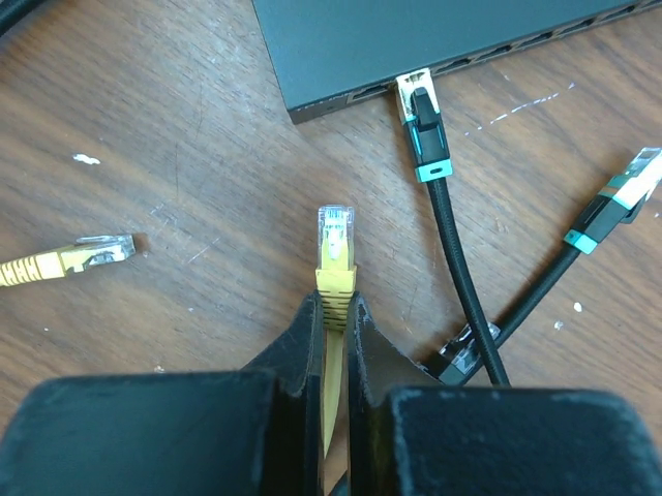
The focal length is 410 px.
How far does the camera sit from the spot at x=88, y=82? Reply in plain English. 14.5 cm.
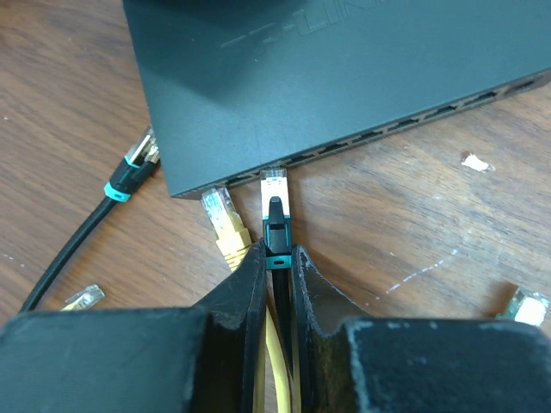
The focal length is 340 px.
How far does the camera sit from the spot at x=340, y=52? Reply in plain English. 12.9 cm.
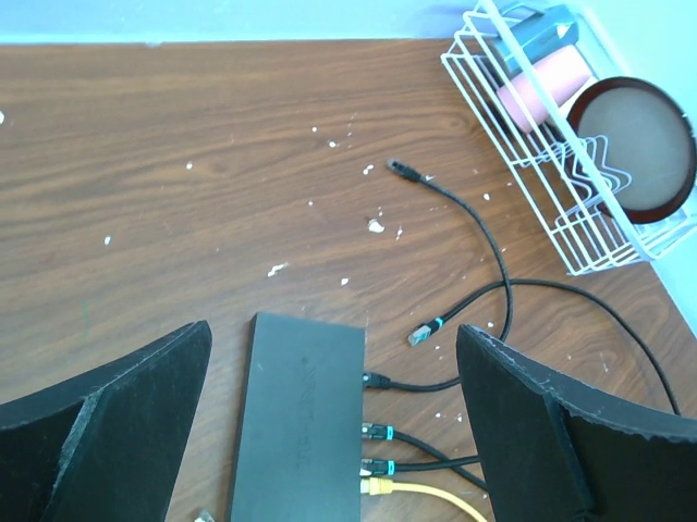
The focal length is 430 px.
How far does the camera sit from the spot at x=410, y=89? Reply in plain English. 58.1 cm.
